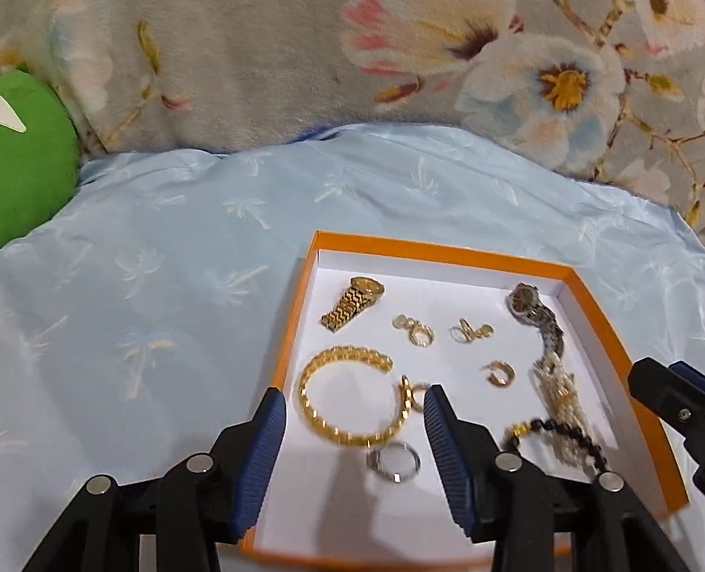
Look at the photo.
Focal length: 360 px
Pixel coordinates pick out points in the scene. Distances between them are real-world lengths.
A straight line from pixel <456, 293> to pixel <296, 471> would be 17.1 cm long.
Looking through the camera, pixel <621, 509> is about 5.0 cm away.
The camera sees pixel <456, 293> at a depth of 25.7 cm.
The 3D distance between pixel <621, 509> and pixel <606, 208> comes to 44.4 cm.
